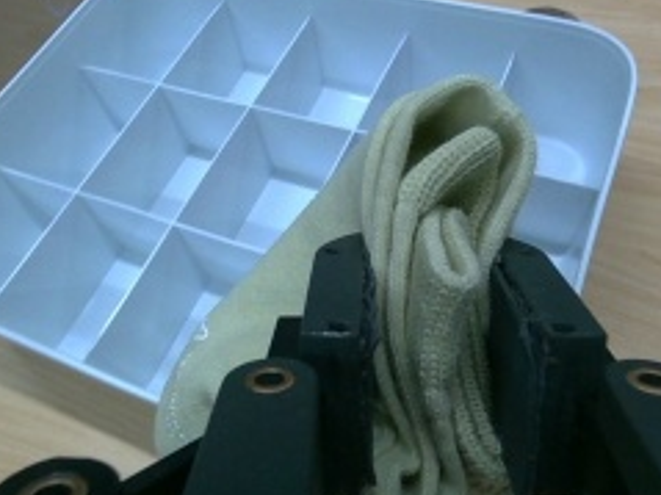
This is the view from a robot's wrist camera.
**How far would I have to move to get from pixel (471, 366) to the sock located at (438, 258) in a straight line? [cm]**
1.9 cm

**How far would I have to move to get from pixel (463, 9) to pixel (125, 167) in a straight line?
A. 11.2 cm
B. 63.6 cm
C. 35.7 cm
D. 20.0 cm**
D.

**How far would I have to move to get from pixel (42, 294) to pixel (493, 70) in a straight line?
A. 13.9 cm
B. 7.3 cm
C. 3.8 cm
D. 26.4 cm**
D.

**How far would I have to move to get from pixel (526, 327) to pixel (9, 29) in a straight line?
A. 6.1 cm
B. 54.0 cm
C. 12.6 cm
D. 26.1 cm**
B.

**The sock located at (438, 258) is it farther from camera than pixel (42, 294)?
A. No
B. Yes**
A.

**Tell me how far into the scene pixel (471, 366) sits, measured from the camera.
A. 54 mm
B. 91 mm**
B.

